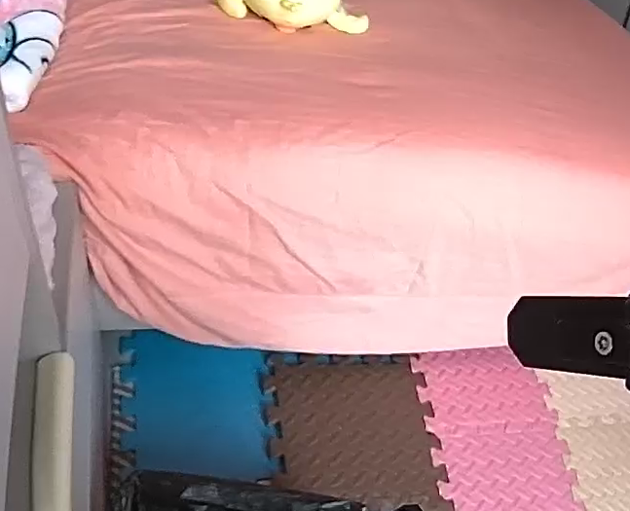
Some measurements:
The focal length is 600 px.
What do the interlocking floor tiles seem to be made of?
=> Soft foam
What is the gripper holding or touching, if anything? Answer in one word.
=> Nothing
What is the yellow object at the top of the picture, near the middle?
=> It looks like a yellow stuffed toy, only partly in view.
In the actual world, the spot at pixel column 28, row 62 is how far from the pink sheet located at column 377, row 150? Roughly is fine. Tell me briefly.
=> ~50 centimeters
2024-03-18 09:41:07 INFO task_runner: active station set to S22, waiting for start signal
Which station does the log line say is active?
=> The active station is S22.
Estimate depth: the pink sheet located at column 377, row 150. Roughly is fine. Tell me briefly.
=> About 84 centimeters.
